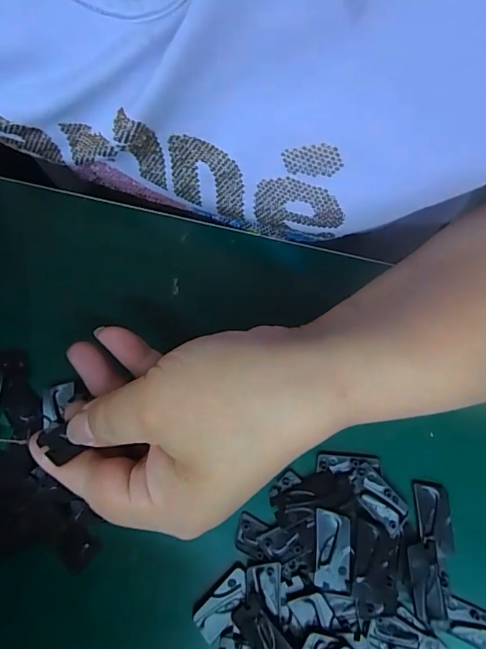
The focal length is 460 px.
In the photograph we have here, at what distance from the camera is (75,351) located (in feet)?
0.715

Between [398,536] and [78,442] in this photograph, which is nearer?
[78,442]

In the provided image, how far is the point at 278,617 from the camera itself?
22.1 cm

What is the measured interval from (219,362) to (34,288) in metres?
0.144

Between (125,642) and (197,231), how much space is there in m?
0.497

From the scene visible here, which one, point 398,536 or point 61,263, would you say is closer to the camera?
point 398,536

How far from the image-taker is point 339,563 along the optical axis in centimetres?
21.8

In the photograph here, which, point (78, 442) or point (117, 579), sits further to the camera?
point (117, 579)

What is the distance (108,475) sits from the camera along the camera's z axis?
18.5cm

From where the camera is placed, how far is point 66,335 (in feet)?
0.856

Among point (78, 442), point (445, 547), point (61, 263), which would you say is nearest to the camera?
point (78, 442)

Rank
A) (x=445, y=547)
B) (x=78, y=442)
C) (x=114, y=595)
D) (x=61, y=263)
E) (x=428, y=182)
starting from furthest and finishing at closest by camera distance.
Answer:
(x=114, y=595)
(x=61, y=263)
(x=445, y=547)
(x=78, y=442)
(x=428, y=182)

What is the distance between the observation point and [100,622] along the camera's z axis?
525 mm

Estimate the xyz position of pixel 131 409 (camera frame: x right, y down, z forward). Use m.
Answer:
(-0.042, 0.032, 0.174)

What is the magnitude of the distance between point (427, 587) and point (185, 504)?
0.134 metres

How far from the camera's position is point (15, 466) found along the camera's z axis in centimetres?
23.5

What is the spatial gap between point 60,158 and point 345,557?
0.793 ft

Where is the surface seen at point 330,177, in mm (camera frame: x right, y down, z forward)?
(35, -58, 182)

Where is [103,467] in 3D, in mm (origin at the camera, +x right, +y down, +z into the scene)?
(-57, 58, 189)

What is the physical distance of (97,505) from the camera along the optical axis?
18.5 centimetres

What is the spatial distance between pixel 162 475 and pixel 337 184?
13.1 centimetres

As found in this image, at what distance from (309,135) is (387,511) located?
0.180 metres

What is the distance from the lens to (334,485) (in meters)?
0.235
